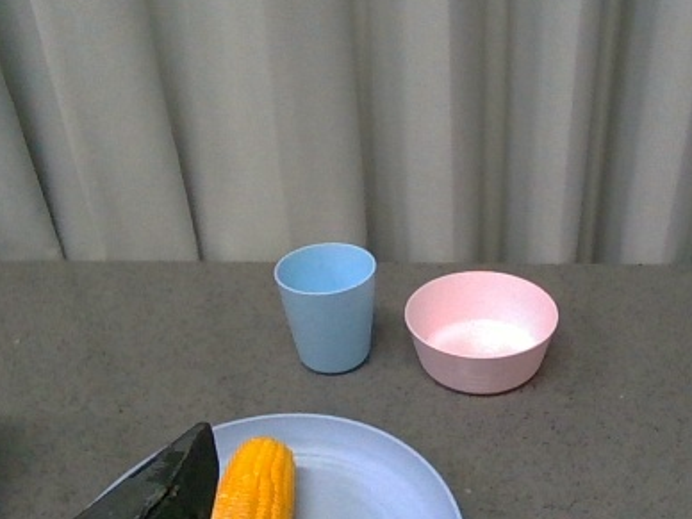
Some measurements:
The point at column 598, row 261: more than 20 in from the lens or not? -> yep
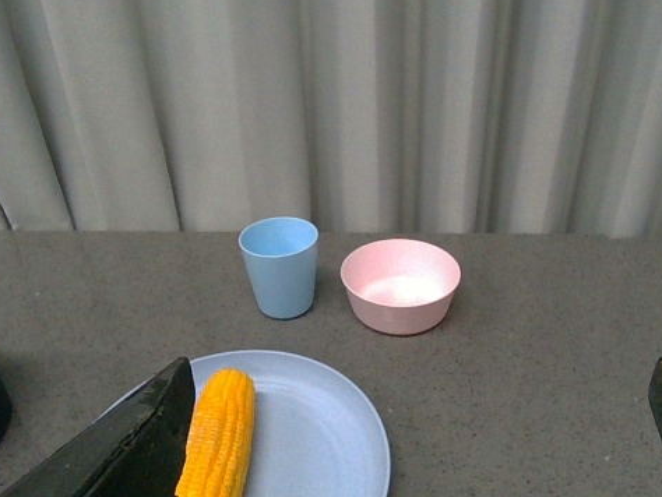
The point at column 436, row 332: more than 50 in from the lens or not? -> nope
